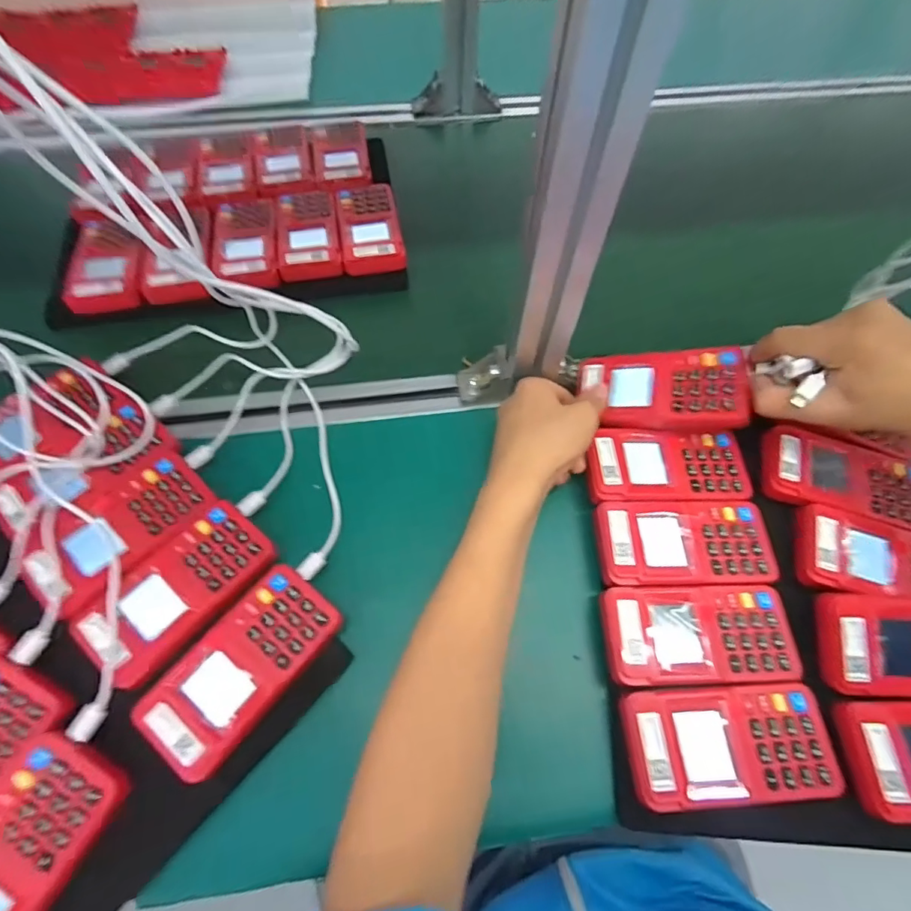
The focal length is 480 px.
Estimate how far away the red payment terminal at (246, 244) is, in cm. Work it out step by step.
Edge pixels: (253, 199), (253, 286)
Actual size ≈ 8.7 cm
Apparent size = 286 − 199 = 87 px
Distance from the camera = focal length × actual size / apparent size = 480 × 8.7 / 87 = 48.0 cm
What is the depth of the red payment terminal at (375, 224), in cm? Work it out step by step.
Edge pixels: (366, 185), (378, 275)
Actual size ≈ 9.4 cm
Apparent size = √((378 − 366)² + (275 − 185)²) = 91 px
Distance from the camera = focal length × actual size / apparent size = 480 × 9.4 / 91 = 49.6 cm
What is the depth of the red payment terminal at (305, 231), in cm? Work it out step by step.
Edge pixels: (309, 191), (309, 281)
Actual size ≈ 9.0 cm
Apparent size = 281 − 191 = 90 px
Distance from the camera = focal length × actual size / apparent size = 480 × 9.0 / 90 = 48.0 cm
